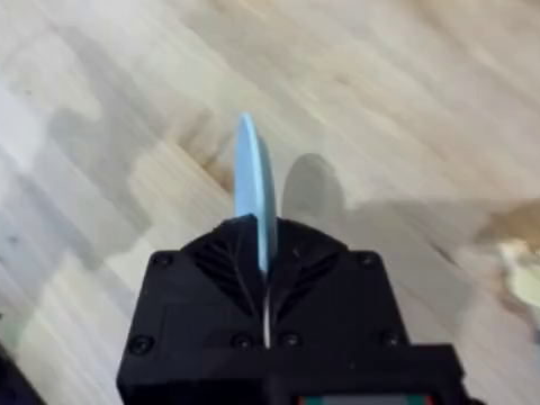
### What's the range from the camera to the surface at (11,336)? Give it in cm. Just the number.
43.4

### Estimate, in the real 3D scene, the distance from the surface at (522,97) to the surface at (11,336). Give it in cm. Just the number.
54.1

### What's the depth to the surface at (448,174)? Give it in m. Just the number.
0.348

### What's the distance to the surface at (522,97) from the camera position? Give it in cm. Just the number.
33.7

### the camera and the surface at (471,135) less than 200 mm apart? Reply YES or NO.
NO

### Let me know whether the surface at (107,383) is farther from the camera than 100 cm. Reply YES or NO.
NO

